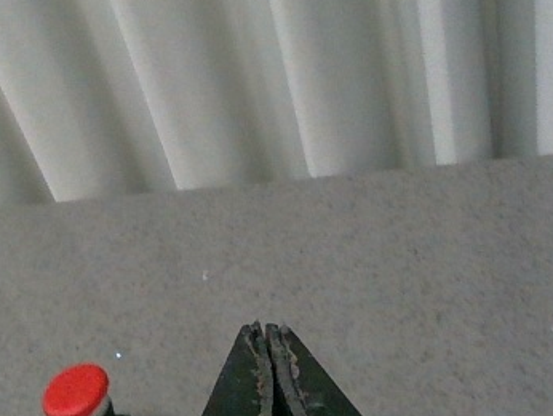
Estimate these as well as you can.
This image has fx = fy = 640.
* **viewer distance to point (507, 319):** 41.4 cm
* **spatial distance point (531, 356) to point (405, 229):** 14.9 cm
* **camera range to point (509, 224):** 49.0 cm
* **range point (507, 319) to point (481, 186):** 15.1 cm
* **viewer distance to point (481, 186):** 53.6 cm
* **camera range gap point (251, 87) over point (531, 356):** 23.2 cm
